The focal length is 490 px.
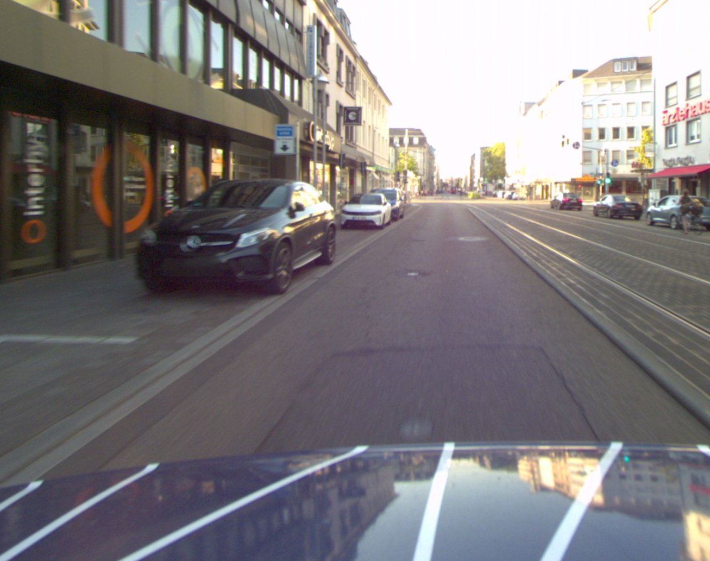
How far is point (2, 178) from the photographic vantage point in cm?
841

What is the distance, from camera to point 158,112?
30.7ft

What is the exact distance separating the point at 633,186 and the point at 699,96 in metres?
43.0

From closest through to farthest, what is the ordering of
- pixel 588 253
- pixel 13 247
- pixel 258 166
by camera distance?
pixel 13 247, pixel 588 253, pixel 258 166

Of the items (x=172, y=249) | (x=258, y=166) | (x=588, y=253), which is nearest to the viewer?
(x=172, y=249)

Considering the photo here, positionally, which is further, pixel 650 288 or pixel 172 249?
pixel 172 249

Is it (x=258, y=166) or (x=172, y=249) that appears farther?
(x=258, y=166)

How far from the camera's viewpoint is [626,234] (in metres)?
15.8

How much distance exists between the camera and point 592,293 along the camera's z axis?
23.2 ft

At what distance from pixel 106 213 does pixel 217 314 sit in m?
4.94

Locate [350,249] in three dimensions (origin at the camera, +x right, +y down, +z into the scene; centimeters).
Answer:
(-1, -92, 1418)

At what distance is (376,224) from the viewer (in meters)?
19.3

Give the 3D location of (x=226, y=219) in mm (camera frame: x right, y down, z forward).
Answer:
(-1799, -932, 7709)

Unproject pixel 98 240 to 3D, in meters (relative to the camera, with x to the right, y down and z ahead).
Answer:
(-4.92, -0.91, 11.02)

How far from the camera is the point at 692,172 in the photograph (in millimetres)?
26323

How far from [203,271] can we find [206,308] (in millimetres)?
847

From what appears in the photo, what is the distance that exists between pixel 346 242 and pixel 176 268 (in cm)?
912

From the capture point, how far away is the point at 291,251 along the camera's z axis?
316 inches

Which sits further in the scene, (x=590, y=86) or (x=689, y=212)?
(x=590, y=86)

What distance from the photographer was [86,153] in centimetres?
1073

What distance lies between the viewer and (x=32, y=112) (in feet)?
30.0

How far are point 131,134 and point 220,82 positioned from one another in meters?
4.21

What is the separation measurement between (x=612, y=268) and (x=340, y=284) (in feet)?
17.5
